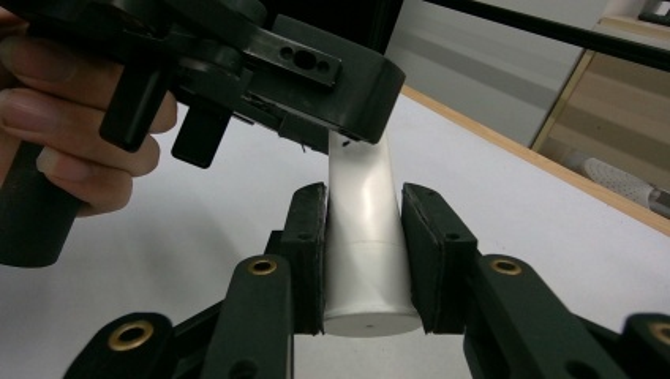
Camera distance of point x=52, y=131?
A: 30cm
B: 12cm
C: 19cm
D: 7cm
B
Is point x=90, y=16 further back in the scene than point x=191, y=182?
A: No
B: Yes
A
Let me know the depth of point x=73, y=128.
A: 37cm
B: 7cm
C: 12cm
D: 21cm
C
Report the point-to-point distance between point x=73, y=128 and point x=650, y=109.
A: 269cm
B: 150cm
B
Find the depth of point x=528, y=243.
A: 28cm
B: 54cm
A
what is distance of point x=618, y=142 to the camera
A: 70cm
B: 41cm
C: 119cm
C
